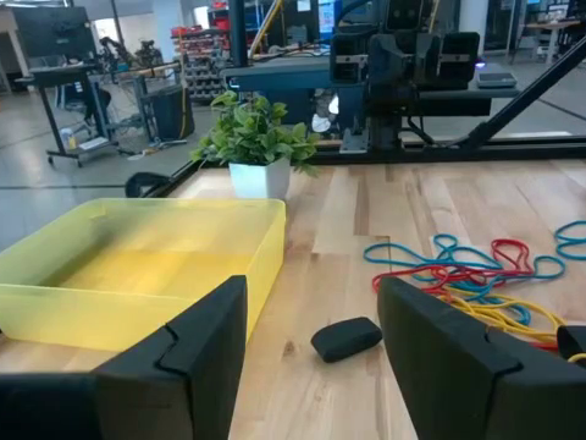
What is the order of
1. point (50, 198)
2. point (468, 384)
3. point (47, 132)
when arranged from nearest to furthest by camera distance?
point (468, 384) → point (50, 198) → point (47, 132)

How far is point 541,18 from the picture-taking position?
336.0 cm

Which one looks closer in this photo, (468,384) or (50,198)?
(468,384)

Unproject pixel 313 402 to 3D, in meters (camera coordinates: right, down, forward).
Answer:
(0.013, 0.122, 0.263)

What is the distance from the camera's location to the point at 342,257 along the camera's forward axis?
1.346ft

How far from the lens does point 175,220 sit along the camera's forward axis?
16.90 inches

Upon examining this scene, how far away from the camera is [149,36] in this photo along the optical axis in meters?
3.761

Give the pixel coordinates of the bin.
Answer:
(130, 275)

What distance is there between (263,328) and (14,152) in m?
3.664

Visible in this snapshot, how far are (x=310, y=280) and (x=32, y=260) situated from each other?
0.270 metres

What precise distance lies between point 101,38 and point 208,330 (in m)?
4.096

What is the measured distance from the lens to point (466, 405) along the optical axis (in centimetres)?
6.6

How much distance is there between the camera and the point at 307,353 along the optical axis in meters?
0.301

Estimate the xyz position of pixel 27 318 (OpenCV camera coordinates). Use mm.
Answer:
(-221, 82, 317)

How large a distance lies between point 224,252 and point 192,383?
14.77 inches

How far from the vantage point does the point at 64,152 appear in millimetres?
2921

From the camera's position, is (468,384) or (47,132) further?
(47,132)

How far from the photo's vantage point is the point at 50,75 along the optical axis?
10.014ft
